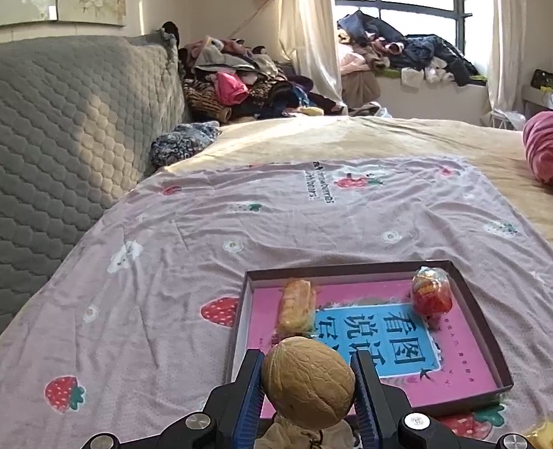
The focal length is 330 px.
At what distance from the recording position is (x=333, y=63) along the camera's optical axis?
2.290 meters

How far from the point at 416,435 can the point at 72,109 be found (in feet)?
3.370

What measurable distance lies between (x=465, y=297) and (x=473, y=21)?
340.4 cm

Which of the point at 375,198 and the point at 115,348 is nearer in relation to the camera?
the point at 115,348

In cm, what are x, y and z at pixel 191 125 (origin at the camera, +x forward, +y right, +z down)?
(146.3, -40.3, -47.1)

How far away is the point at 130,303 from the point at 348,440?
382 millimetres

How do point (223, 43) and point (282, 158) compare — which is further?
point (223, 43)

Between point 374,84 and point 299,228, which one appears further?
point 374,84

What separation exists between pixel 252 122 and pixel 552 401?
161.9 cm

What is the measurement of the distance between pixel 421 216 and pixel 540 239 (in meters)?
0.253

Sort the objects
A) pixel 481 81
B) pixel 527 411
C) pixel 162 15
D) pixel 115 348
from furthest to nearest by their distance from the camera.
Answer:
pixel 481 81, pixel 162 15, pixel 115 348, pixel 527 411

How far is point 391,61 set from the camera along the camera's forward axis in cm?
245.9

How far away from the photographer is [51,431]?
0.264 m

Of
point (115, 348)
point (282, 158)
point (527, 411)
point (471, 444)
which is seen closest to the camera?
point (471, 444)

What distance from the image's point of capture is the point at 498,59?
6.850 ft

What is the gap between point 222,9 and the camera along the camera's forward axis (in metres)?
2.206

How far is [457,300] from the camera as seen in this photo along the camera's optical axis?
39.2 cm

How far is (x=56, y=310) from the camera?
0.451m

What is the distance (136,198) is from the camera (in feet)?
2.616

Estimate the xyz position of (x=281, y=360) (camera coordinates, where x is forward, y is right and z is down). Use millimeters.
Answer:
(98, 1, 43)

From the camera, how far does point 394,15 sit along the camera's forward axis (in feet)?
8.903

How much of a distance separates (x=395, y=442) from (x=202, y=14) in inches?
113.67

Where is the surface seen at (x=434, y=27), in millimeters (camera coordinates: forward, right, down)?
(2707, 1555, -2160)
